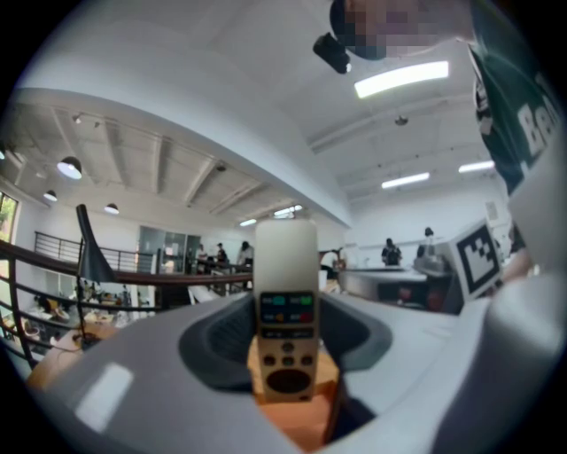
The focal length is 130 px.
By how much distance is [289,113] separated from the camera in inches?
79.73

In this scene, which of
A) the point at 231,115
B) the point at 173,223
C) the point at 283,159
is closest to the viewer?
the point at 231,115

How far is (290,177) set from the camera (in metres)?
1.832

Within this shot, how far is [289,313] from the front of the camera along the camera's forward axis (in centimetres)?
9.5

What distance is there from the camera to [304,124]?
7.318 feet

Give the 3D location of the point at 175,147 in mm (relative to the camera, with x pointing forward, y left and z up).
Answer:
(2470, 2711, 1987)

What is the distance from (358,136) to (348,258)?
3135mm

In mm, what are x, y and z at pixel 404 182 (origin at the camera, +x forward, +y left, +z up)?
(2604, -3023, 1142)

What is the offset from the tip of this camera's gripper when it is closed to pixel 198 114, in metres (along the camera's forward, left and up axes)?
(0.771, 0.811, 1.097)

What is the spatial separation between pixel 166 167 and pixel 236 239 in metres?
4.421

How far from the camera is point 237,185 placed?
426.2cm

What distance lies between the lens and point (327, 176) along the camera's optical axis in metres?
3.056

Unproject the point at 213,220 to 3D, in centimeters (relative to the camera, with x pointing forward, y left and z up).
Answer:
(596.5, 340.9, 33.6)

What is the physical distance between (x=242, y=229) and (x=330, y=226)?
441.8 cm

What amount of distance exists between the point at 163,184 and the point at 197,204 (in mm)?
1736

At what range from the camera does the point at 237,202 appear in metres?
5.210

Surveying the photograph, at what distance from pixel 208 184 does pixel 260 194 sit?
186.2 centimetres

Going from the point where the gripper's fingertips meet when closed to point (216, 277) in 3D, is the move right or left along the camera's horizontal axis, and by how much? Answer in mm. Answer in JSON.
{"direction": "left", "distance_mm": 545}

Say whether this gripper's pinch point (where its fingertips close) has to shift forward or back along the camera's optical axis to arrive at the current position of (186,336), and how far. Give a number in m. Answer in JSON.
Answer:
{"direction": "back", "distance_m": 0.064}

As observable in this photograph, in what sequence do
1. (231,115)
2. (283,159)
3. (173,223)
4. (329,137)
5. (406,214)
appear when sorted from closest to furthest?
1. (231,115)
2. (283,159)
3. (329,137)
4. (406,214)
5. (173,223)

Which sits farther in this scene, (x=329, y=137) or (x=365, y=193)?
(x=365, y=193)

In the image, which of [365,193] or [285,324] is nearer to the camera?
[285,324]

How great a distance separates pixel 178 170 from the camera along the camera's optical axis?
3.289 metres

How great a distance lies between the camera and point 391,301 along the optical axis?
102mm

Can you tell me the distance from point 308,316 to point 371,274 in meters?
0.087

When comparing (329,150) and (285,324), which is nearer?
(285,324)

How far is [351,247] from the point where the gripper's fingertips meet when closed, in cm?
484.7
